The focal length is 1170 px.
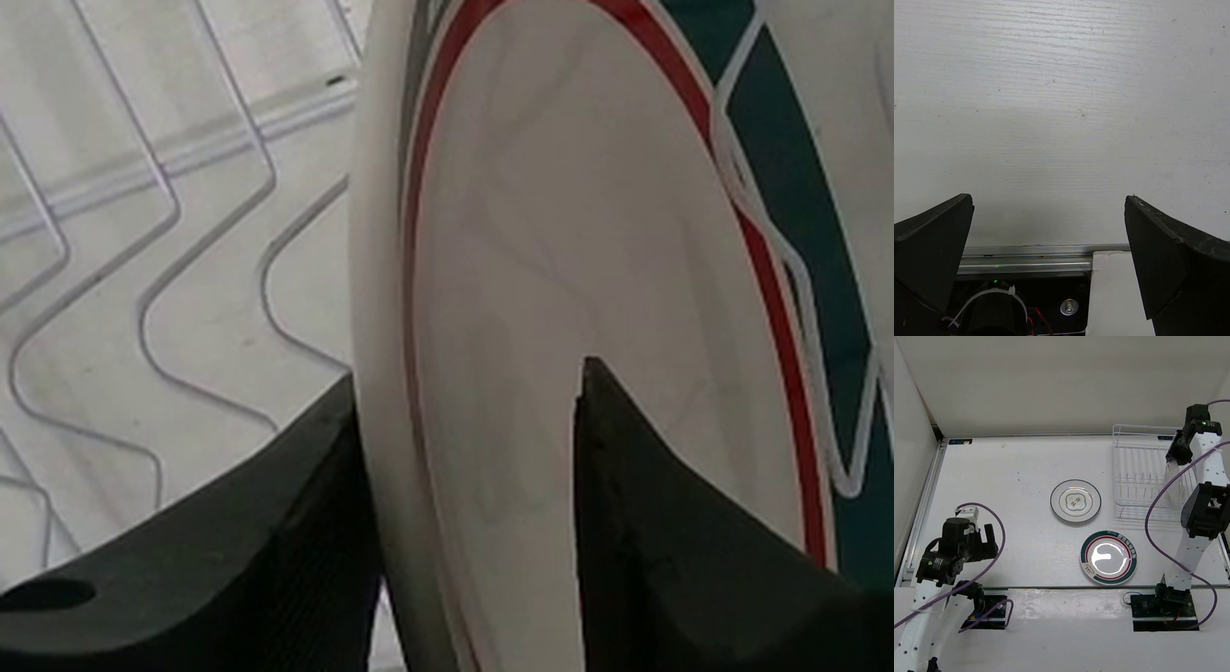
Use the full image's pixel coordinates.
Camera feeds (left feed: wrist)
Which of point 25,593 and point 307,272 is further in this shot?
point 307,272

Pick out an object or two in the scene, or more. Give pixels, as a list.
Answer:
- thin red ring (606, 177)
- white wire dish rack (28, 117)

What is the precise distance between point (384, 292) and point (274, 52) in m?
0.186

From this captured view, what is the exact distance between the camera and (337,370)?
33.3 centimetres

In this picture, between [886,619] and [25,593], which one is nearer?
[886,619]

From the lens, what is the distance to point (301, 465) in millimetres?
108

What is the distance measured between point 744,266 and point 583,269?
6.2 cm

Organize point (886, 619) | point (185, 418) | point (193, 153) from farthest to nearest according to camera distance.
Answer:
point (185, 418), point (193, 153), point (886, 619)

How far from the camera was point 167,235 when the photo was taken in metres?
0.323

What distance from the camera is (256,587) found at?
8.3 centimetres

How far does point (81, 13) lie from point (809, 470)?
212 millimetres

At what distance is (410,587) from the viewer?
0.118 metres

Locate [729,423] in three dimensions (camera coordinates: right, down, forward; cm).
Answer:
(5.8, 1.8, 23.6)

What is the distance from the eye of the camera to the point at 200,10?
0.291m

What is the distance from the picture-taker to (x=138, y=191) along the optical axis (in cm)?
31.9

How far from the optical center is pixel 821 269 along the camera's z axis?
0.268m

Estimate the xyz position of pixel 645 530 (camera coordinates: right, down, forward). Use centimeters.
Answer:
(1.5, 1.5, 9.0)

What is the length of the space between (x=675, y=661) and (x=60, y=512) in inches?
13.63
